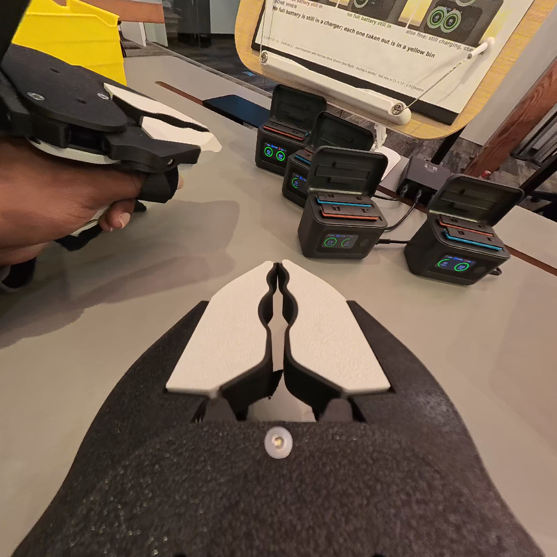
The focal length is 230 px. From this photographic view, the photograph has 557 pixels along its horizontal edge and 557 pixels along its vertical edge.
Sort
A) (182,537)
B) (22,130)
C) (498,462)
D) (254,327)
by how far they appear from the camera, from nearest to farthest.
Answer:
(182,537)
(254,327)
(22,130)
(498,462)

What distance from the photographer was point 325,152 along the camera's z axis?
21.5 cm

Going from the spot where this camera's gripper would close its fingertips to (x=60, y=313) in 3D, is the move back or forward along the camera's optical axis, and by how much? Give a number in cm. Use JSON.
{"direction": "forward", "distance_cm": 2.7}

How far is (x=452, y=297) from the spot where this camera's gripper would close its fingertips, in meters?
0.214

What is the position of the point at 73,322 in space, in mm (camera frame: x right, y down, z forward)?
(-147, 32, 168)

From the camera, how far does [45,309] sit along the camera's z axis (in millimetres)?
170

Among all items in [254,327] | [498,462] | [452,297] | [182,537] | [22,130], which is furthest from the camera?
[452,297]

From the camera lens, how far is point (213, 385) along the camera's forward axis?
0.211ft

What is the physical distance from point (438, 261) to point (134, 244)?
0.297 metres

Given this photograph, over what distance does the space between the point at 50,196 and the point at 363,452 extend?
18.9cm

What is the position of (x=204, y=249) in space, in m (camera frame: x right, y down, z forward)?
(-0.074, -0.029, 0.232)

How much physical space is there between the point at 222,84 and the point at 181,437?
2.321ft

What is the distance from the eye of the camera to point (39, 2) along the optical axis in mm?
331

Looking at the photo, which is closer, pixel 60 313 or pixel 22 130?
pixel 22 130

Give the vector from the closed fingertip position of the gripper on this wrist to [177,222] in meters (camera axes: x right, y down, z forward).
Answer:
(-0.108, -0.051, 0.104)

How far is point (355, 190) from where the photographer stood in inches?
9.76

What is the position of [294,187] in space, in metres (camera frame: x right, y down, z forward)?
(0.020, -0.113, 0.289)

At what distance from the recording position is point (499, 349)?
21.7cm

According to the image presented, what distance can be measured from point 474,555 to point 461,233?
255mm

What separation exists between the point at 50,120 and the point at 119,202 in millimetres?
69

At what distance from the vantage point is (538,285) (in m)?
0.285

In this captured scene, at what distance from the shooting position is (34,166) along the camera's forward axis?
0.416 ft

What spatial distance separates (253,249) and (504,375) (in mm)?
251

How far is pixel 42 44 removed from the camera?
11.38 inches

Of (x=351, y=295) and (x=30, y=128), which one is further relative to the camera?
(x=351, y=295)

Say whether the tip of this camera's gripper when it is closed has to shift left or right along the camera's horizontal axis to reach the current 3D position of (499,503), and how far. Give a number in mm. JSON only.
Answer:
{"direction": "right", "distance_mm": 42}

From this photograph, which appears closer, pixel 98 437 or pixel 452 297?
pixel 98 437
